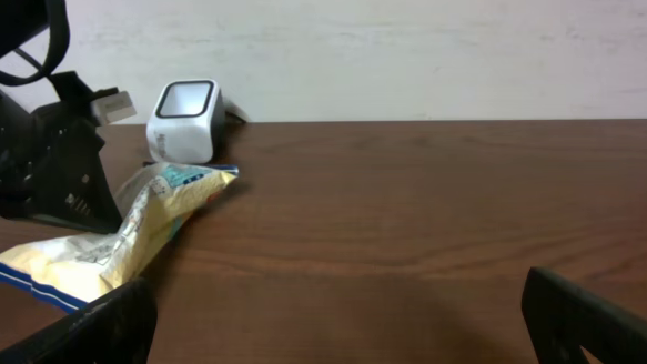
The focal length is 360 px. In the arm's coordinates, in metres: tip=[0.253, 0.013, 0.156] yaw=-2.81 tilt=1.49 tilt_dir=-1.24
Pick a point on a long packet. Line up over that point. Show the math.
Long packet: pixel (70, 268)
Where the gripper would land: below the picture
Offset right in the picture: about -0.211 m
Offset up in the picture: about 0.143 m
Picture right, in the arm's axes = (cos(yaw), sin(yaw)) = (cos(-2.81), sin(-2.81)) = (-0.946, -0.326)
Picture up, in the arm's axes = (-sin(yaw), cos(yaw)) = (0.326, -0.946)
Move = offset right * picture right + offset up * picture up = -0.211 * (-0.946, -0.326) + 0.143 * (0.326, -0.946) = (0.246, -0.066) m
Goal = tip + move = (0.253, 0.013) + (0.246, -0.066) = (0.499, -0.053) m
Distance to move = sqrt(0.246^2 + (-0.066)^2) = 0.255 m
Lined up before moving (within 0.02 m)? 0.255 >= 0.02, so no
